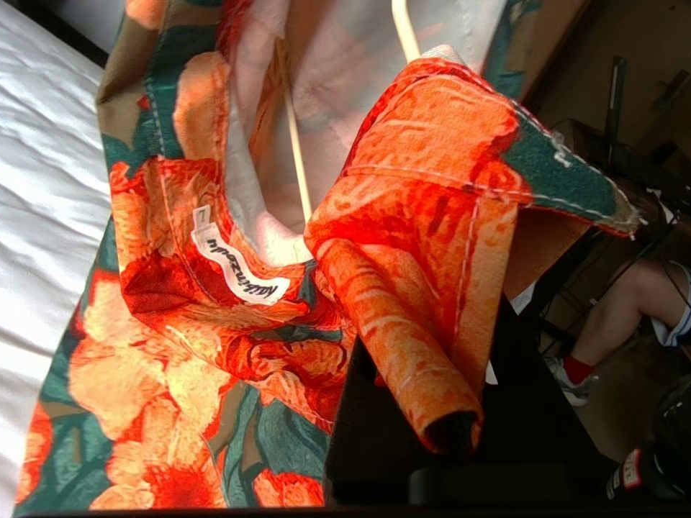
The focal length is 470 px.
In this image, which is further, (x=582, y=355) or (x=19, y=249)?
(x=582, y=355)

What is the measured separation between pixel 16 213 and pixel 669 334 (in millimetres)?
1414

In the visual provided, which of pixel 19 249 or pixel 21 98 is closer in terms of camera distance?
pixel 19 249

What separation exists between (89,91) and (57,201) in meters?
0.286

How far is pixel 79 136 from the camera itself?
62.8 cm

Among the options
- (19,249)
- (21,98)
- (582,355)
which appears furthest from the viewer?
(582,355)

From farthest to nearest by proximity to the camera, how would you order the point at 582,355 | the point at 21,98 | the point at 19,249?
1. the point at 582,355
2. the point at 21,98
3. the point at 19,249

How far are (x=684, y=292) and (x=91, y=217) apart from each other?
127.8cm

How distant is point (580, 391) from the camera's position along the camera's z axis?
4.577 ft

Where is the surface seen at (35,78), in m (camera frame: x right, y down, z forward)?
(-0.439, -0.258, 0.695)

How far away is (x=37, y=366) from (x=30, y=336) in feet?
0.103

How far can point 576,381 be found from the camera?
138.3 cm

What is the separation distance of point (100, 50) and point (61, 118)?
1024 millimetres

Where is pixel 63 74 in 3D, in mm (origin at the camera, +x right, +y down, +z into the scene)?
(-421, -277, 731)

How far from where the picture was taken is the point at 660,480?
41.1cm

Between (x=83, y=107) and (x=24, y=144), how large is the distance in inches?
5.34

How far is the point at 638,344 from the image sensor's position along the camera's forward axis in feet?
4.346

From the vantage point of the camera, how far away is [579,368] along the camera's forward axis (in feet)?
4.470

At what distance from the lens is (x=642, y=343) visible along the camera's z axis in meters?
1.329

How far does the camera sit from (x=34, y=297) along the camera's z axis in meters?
0.420

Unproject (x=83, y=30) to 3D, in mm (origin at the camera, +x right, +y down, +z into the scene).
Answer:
(-801, -702, 1489)

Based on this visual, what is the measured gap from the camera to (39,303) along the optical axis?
418 mm
